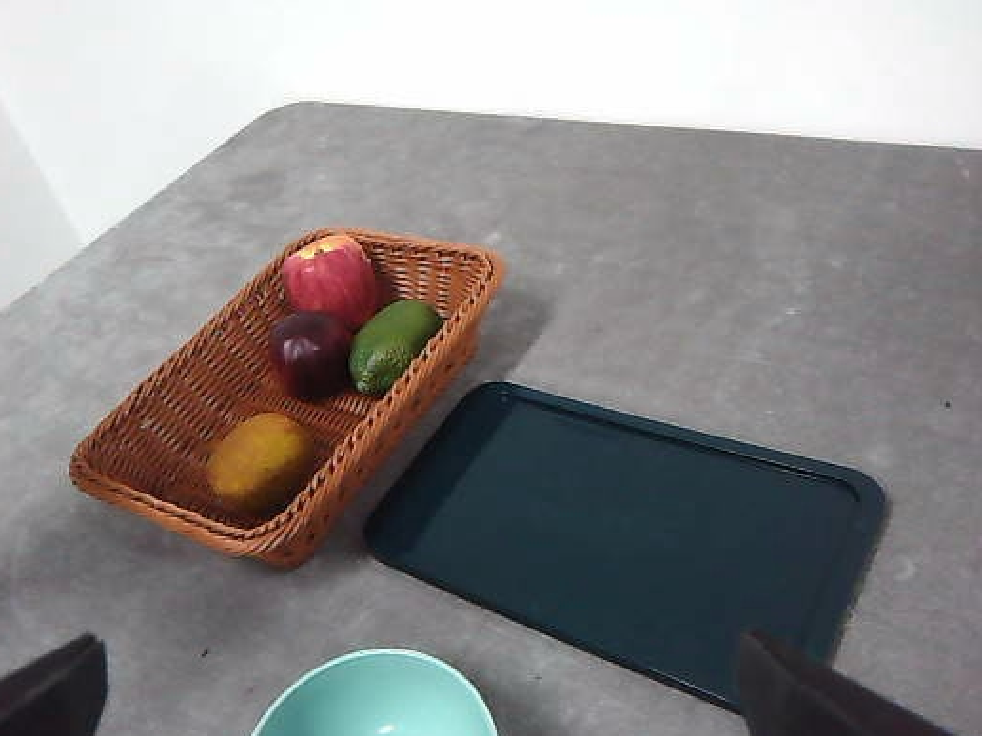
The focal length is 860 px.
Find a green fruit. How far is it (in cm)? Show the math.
Position in the image: (396, 343)
Edges: (353, 385), (423, 302)
Apparent size = √((423 − 353)² + (385 − 302)²) = 109 px
True size ≈ 7.7 cm
Distance from the camera = focal length × true size / apparent size = 860 × 7.7 / 109 = 60.8 cm
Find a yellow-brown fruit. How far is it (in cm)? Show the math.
Position in the image: (263, 459)
Edges: (220, 502), (300, 422)
Apparent size = √((300 − 220)² + (502 − 422)²) = 113 px
True size ≈ 7.2 cm
Distance from the camera = focal length × true size / apparent size = 860 × 7.2 / 113 = 54.8 cm
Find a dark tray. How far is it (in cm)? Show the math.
Position in the image: (628, 535)
Edges: (423, 447), (850, 611)
Apparent size = √((850 − 423)² + (611 − 447)²) = 457 px
True size ≈ 27.1 cm
Distance from the camera = focal length × true size / apparent size = 860 × 27.1 / 457 = 51.0 cm
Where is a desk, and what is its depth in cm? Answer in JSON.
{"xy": [710, 229], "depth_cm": 68.6}
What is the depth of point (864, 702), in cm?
9.8
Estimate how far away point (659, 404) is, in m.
0.565
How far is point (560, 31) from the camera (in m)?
0.814
